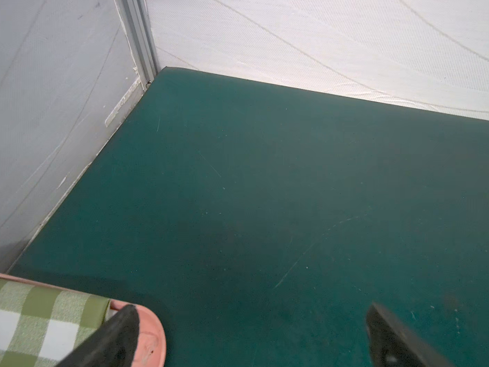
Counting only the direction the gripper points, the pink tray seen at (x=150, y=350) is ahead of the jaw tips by 4 cm.
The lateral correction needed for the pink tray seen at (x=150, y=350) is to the left.
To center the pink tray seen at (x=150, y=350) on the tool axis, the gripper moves 8 cm to the left and 9 cm down.
